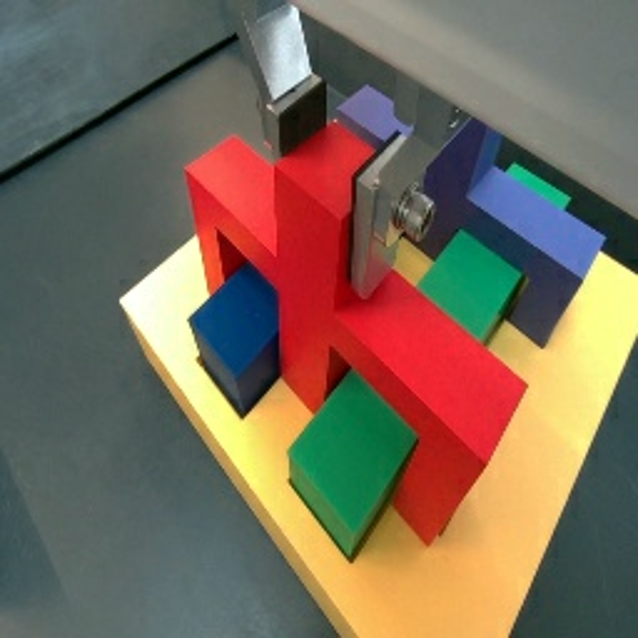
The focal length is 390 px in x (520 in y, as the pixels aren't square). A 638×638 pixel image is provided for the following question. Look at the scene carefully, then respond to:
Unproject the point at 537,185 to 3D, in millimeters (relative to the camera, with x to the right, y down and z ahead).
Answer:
(136, -60, 233)

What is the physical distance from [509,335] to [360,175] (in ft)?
0.50

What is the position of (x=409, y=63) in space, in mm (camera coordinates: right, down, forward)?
(18, -35, 72)

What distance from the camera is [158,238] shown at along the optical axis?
12.85 inches

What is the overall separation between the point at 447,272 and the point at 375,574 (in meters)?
0.12

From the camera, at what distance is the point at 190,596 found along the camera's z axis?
0.21 m

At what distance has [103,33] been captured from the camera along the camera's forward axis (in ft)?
1.30

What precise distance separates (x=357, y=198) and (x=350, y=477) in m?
0.08

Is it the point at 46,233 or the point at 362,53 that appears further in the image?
the point at 362,53

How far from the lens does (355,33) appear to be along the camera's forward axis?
0.255 ft

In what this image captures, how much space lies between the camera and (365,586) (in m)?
0.16

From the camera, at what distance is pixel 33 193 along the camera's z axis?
0.35 m

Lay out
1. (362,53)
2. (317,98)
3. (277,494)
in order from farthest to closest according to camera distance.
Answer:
(362,53), (277,494), (317,98)

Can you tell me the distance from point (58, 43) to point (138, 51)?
73mm

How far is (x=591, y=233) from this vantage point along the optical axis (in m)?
0.19

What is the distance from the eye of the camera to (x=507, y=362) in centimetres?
21.0

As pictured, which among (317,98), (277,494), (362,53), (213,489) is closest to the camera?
(317,98)

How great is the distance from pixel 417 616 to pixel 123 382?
21.2 cm

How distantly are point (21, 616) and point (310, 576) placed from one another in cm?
15.9

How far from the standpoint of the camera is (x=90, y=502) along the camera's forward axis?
230mm

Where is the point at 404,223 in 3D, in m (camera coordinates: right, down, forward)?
(0.026, -0.020, 0.110)

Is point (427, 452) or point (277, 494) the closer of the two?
point (427, 452)
